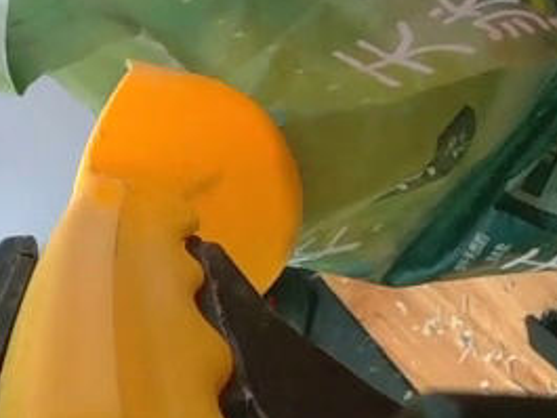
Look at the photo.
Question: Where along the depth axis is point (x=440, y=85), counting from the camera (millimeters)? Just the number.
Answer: 271

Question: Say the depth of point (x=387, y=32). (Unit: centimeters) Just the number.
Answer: 27.7

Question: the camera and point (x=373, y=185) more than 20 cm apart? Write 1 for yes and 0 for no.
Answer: 1

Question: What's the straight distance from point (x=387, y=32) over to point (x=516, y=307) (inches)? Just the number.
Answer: 9.4

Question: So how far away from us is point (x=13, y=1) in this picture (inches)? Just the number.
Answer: 10.9

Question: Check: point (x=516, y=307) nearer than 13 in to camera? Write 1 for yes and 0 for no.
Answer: 0

